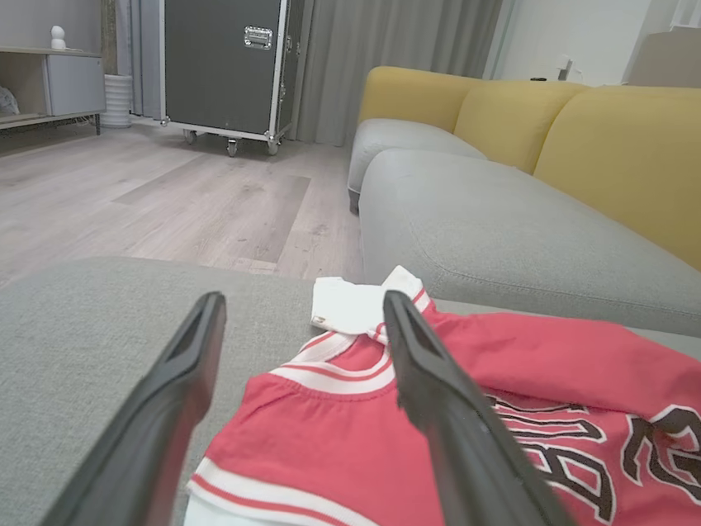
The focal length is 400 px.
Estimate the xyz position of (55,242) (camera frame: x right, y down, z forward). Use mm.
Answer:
(-895, -64, 1127)

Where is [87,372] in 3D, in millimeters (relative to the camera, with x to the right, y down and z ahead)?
(-169, 71, 239)

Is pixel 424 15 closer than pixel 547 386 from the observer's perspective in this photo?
No

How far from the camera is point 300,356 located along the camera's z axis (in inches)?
10.89

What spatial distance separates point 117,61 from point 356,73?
180.7 centimetres

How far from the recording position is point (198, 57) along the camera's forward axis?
2.26 metres

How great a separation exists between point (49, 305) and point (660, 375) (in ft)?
1.47

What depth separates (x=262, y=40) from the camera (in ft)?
7.37

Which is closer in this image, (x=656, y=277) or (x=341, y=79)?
(x=656, y=277)

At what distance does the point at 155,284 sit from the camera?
36.3 cm

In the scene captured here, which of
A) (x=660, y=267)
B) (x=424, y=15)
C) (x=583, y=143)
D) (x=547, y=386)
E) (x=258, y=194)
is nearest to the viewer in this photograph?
(x=547, y=386)

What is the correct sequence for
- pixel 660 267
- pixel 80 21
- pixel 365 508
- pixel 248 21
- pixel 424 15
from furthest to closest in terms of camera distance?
pixel 424 15
pixel 80 21
pixel 248 21
pixel 660 267
pixel 365 508

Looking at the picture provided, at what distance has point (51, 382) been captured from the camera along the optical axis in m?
0.23

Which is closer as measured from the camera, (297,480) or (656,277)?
(297,480)

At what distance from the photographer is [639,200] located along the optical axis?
1.05 m

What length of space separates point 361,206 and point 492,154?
0.90 m

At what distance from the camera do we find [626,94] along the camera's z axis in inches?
49.01

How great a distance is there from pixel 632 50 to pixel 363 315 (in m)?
1.89

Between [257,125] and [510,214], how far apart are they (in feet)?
6.47

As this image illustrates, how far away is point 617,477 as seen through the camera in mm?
221

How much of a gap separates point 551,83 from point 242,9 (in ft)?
5.32

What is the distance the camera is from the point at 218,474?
0.626 feet

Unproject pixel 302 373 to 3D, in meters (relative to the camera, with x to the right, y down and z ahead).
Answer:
(-0.029, 0.068, 0.245)
